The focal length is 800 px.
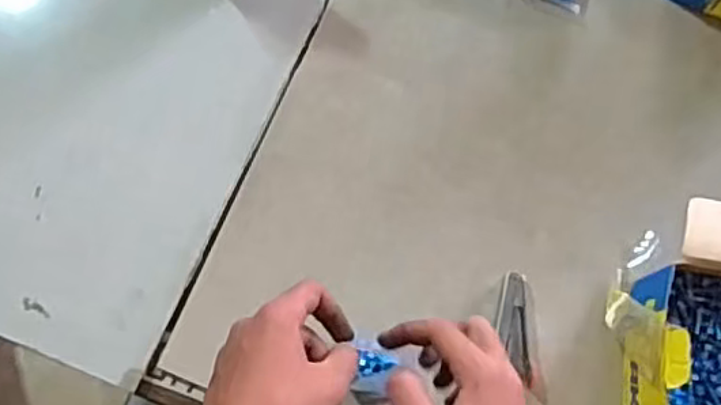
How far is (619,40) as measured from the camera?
752mm

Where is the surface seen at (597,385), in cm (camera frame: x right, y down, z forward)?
(19.6, 14.9, 66.6)

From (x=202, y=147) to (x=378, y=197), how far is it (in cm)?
16.5

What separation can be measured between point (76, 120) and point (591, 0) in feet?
1.62

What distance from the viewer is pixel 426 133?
722 mm

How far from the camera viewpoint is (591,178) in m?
0.72

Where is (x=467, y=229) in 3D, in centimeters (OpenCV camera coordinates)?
(9.4, 2.2, 70.1)

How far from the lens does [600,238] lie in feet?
2.29

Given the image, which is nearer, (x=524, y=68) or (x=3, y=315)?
(x=3, y=315)

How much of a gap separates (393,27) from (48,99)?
321 millimetres

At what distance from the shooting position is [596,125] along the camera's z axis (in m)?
0.73

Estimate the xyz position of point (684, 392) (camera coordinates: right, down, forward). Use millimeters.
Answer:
(240, 139, 596)

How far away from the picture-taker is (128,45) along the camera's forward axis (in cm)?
73.7

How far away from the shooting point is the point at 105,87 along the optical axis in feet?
2.39

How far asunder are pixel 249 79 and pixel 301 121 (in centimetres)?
6.4

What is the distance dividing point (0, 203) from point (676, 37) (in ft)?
2.07

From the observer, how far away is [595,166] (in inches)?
28.37

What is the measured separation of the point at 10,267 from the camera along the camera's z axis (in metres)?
0.67

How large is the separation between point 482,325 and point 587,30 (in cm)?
35.0
